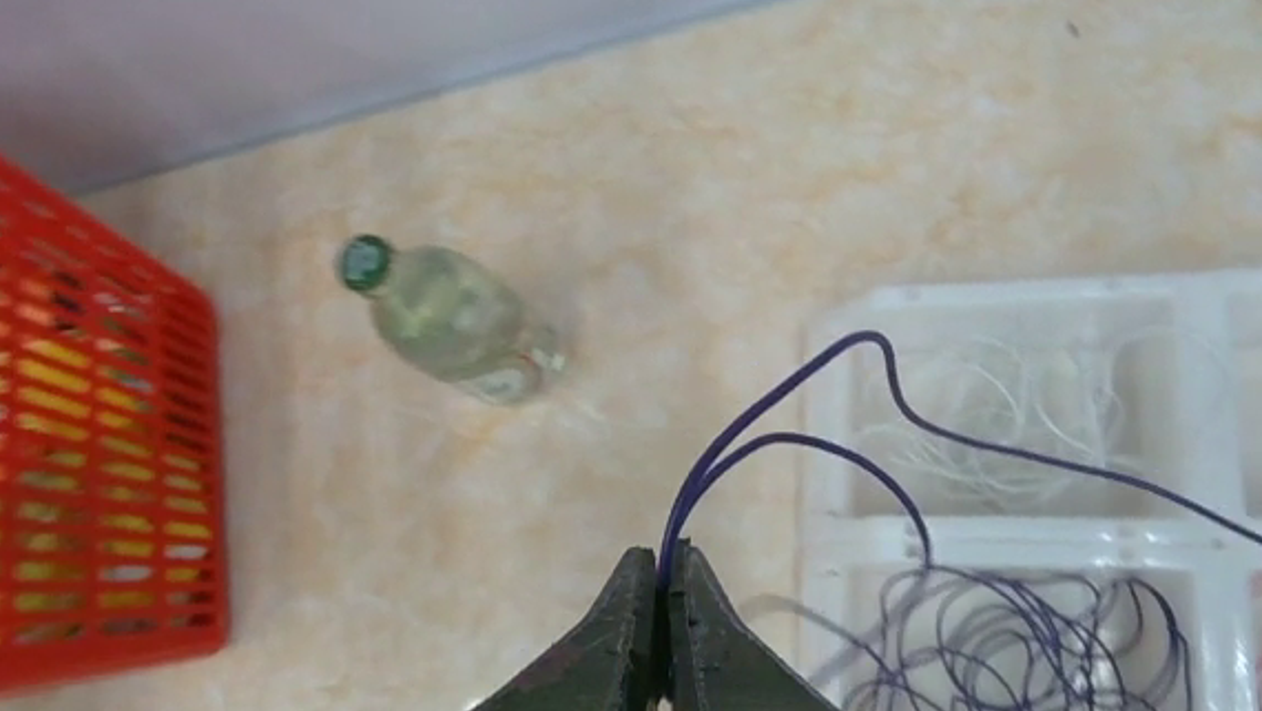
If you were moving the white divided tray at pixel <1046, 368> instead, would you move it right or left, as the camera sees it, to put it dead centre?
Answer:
left
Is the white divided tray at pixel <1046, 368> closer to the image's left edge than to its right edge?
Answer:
no
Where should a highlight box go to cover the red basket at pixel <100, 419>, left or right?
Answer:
left
